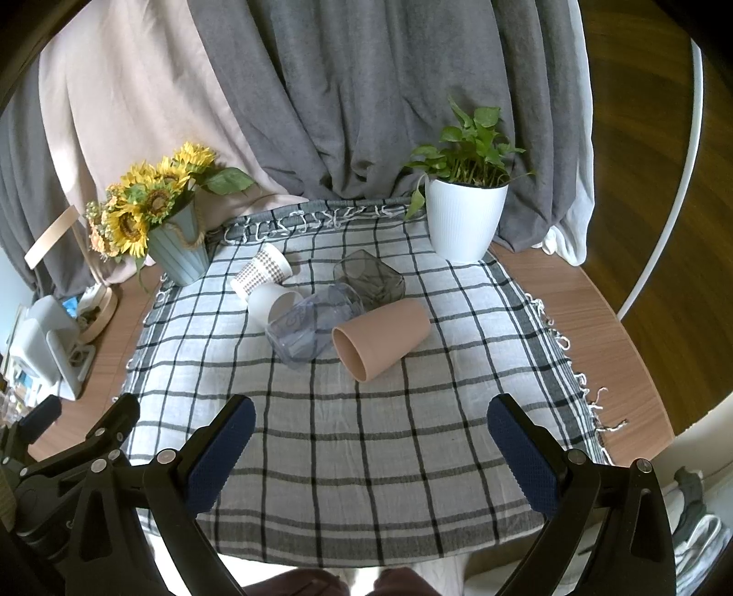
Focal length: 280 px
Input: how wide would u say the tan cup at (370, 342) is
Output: around 6.7 centimetres
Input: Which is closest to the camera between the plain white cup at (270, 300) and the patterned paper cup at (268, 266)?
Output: the plain white cup
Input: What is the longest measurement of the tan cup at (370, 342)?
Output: around 12.4 centimetres
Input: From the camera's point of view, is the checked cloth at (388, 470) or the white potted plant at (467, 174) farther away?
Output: the white potted plant
